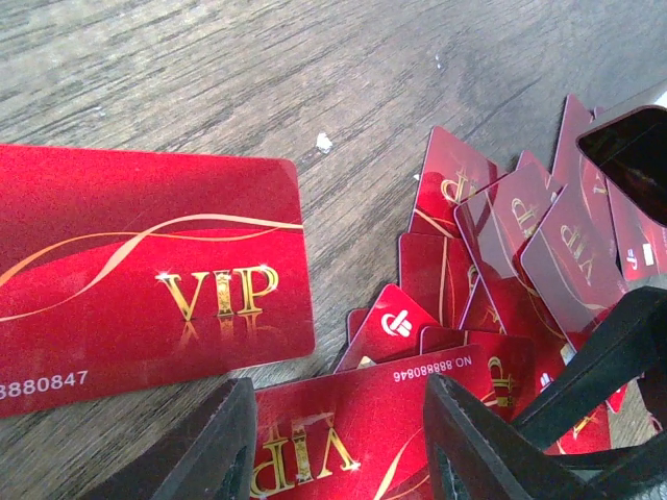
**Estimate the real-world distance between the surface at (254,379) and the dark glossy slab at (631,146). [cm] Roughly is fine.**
About 12 centimeters apart.

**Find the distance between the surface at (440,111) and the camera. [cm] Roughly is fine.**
It's roughly 15 centimeters from the lens.

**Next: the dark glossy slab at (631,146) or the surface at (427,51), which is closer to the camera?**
That would be the dark glossy slab at (631,146).

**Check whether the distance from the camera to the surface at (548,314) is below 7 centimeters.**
No.

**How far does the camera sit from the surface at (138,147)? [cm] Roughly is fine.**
I'd say 10 centimeters.

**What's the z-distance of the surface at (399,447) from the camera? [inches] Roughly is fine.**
I'd say 4 inches.

